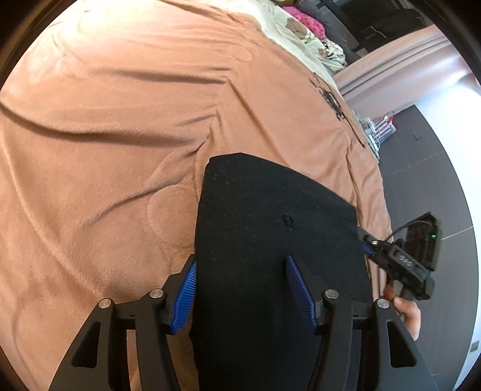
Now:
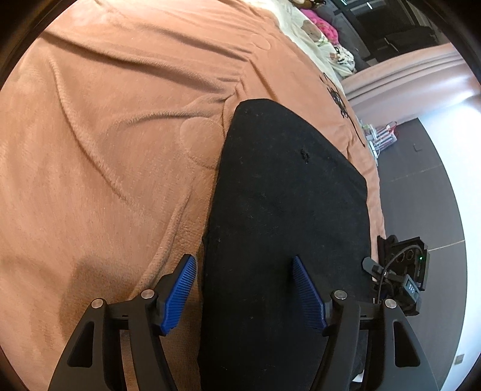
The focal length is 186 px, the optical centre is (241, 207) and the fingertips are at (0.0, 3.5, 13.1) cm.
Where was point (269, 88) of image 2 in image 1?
[251, 113]
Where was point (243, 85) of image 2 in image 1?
[219, 120]
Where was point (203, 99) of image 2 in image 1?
[169, 160]
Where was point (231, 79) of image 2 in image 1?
[205, 116]
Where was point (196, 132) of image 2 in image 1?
[165, 209]
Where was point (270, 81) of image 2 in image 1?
[252, 103]
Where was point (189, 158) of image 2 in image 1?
[162, 243]
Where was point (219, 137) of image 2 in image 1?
[193, 205]
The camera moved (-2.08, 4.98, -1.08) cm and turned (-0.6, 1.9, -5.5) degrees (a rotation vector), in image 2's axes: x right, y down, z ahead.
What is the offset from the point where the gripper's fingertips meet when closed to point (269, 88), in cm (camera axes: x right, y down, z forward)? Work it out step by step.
Match in image 1: (251, 113)
Lens distortion: too large to triangulate
Estimated depth ≈ 21.0 cm
Right of the camera ≈ 3.7 cm
Down from the camera ≈ -15.9 cm
From the fingertips = (right, down, depth) - fingertips = (3.7, -15.9, 21.0) - (0.0, 3.5, 13.1) = (3.7, -19.4, 7.9) cm
Would closing now pinch that exact spot? no
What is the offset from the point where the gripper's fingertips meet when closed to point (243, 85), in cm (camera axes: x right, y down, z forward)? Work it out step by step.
Match in image 1: (219, 120)
Lens distortion: too large to triangulate
Estimated depth ≈ 17.7 cm
Right of the camera ≈ 0.2 cm
Down from the camera ≈ -13.7 cm
From the fingertips = (right, down, depth) - fingertips = (0.2, -13.7, 17.7) - (0.0, 3.5, 13.1) = (0.2, -17.2, 4.6) cm
Would closing now pinch that exact spot? no
